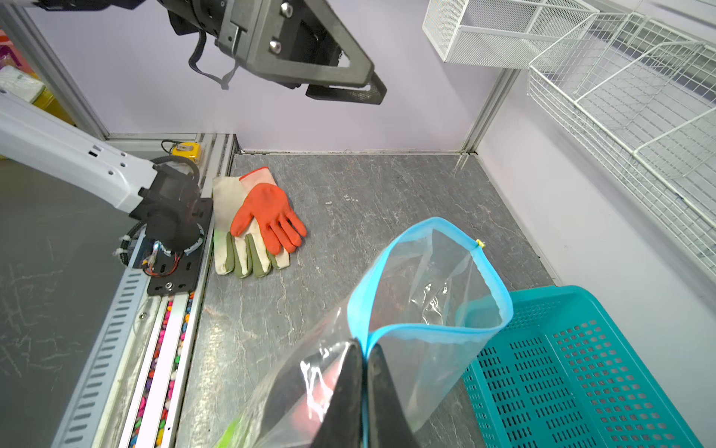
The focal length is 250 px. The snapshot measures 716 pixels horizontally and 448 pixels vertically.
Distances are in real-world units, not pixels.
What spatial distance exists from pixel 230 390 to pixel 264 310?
111 mm

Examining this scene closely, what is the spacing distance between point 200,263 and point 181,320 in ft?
0.307

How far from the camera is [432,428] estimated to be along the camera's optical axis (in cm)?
37.0

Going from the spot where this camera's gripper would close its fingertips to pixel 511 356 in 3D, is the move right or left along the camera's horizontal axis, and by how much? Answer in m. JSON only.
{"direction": "right", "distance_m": 0.264}

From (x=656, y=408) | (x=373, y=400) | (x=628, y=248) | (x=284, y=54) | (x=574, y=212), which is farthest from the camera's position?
(x=574, y=212)

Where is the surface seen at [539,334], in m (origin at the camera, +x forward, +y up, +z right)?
(0.473, -0.209, 0.334)

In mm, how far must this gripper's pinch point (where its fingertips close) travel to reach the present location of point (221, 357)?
392

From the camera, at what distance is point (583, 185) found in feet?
1.735

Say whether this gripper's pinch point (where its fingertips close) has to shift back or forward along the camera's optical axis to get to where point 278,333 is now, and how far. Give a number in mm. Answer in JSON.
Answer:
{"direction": "forward", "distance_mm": 321}

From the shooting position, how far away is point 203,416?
0.342 m

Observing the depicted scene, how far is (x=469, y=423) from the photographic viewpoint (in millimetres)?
380

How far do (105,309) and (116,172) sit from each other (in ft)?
0.711

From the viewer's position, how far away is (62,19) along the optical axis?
46.7cm

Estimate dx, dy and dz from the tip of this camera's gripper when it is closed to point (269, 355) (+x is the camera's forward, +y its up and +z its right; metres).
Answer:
(0.302, -0.155, -0.144)

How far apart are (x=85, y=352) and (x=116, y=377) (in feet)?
0.207

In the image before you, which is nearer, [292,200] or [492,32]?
[492,32]

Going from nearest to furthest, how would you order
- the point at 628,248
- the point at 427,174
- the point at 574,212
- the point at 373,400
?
the point at 373,400
the point at 628,248
the point at 574,212
the point at 427,174

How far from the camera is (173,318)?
16.10 inches

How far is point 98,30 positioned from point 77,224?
353 millimetres

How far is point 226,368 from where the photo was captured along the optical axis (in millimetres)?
378

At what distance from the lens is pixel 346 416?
0.203ft

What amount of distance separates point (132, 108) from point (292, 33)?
0.669 m

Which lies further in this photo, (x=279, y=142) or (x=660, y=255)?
(x=279, y=142)

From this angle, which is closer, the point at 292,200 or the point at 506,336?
the point at 506,336

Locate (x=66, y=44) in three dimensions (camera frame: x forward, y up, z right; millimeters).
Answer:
(493, 313, -579)

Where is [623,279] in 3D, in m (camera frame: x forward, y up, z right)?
(0.467, -0.111, 0.485)

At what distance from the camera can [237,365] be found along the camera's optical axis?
15.04 inches
